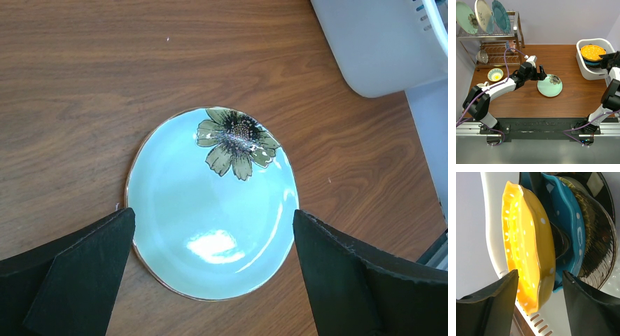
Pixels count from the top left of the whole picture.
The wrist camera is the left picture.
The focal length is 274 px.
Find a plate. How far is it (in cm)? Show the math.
Position in the image: (210, 209)
Opposite edges: (195, 109), (230, 297)
Size in pixels = √((230 - 195)² + (297 - 109)²) = 191 px
Real size ≈ 19.1 cm
Depth = focal length × real size / size in pixels = 274 × 19.1 / 191 = 27.4 cm
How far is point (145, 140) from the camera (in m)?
0.25
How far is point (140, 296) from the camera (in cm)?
25.1
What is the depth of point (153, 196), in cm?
25.6
